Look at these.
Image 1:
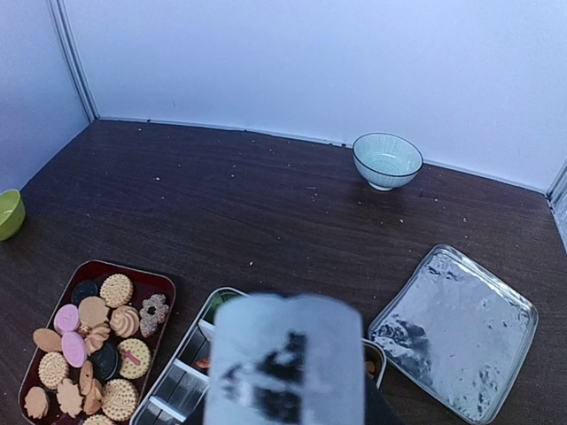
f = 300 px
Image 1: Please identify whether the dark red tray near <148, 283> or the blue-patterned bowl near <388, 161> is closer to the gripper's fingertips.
the dark red tray
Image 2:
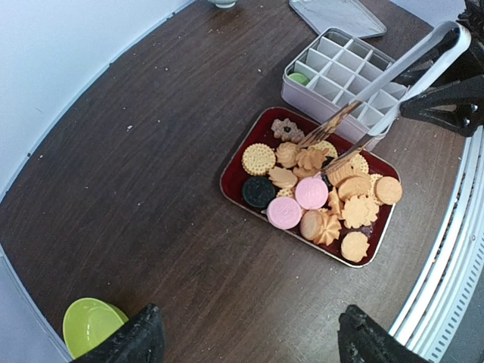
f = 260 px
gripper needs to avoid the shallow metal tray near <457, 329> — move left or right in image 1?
left
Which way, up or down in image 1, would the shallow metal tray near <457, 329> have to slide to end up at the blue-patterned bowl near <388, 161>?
up
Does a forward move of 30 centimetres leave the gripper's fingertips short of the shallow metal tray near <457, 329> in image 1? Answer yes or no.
no
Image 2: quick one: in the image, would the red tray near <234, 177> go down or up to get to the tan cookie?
down
